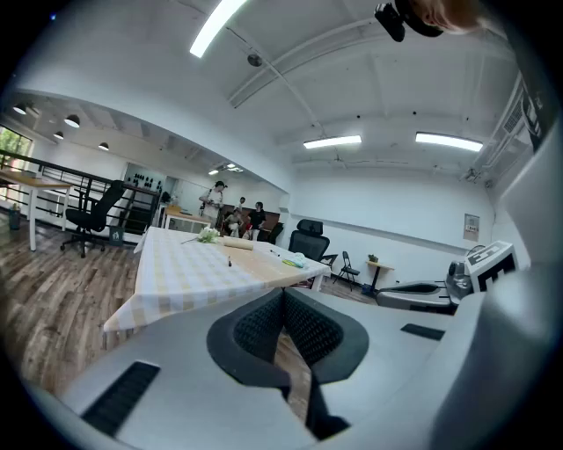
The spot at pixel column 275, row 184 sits 416 centimetres from the camera.
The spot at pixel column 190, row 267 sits 46 centimetres from the camera.
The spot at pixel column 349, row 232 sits 337 centimetres from the camera.
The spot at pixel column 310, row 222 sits 173 centimetres from the camera.
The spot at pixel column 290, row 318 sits 9 centimetres from the camera.
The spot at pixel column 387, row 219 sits 279 centimetres from the camera.
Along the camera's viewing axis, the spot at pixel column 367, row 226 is 307 centimetres out.
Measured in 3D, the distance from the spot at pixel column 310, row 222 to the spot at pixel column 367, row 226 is 227 centimetres.
